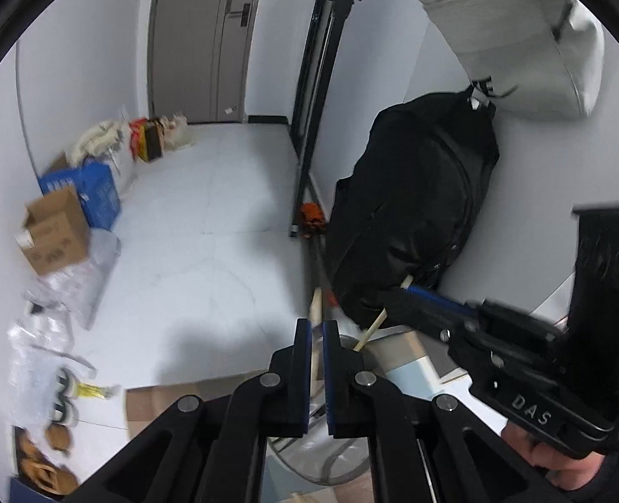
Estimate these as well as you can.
Which one is more in the foreground, the spot at column 204, row 421 or the spot at column 236, row 54? Answer: the spot at column 204, row 421
Which one is more in the foreground, the spot at column 147, row 168 or the spot at column 307, row 100? Answer: the spot at column 147, row 168
Which one is more in the foreground, the spot at column 383, row 258 or the spot at column 419, row 185? Answer: the spot at column 419, row 185
Give me the range from the camera to the spot at column 517, row 391. A rough figure will do. Answer: roughly 65 mm
Please determine how far apart the spot at column 419, row 185 and the spot at column 307, row 100 are. A rough figure will do. Answer: roughly 1650 mm
How far off is the spot at column 236, row 54 from the spot at column 147, row 168? A rough figure will do. Answer: roughly 1151 mm
